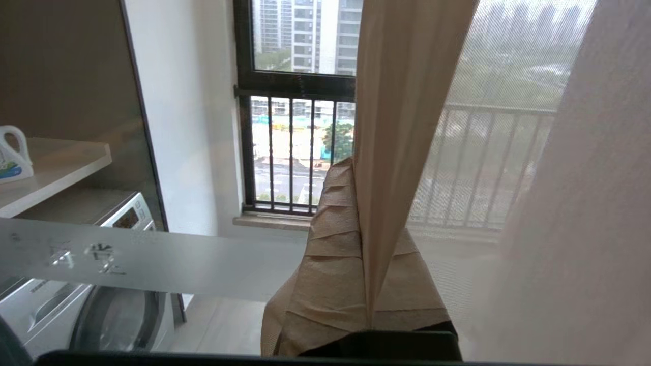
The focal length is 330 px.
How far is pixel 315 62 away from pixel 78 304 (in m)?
1.377

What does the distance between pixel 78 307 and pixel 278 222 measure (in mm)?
1138

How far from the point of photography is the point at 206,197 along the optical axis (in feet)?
5.706

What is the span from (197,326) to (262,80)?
1280 mm

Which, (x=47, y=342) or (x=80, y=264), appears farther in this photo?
(x=47, y=342)

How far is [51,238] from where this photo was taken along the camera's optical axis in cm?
30.3

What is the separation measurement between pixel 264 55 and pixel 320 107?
0.387m

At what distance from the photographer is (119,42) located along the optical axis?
104.9 cm

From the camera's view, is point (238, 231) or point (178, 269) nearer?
point (178, 269)

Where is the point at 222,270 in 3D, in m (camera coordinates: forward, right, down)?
(0.304, -0.101, 0.076)

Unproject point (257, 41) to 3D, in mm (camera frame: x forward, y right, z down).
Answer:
(1632, -368, -746)

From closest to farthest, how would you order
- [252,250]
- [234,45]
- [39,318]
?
[252,250] < [39,318] < [234,45]

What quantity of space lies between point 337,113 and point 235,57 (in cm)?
59.7

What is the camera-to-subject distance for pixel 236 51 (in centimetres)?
164.7

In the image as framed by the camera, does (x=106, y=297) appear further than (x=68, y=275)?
Yes

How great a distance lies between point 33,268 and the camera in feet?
1.032

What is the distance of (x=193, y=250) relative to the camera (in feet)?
0.984

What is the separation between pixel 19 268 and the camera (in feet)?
1.037

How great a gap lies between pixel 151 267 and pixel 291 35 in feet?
5.083

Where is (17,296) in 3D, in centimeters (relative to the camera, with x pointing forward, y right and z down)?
(76.7, -74.5, 25.2)

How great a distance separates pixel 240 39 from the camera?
162.2 cm

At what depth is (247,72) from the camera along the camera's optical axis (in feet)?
5.547

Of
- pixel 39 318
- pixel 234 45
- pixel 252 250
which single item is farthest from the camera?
pixel 234 45
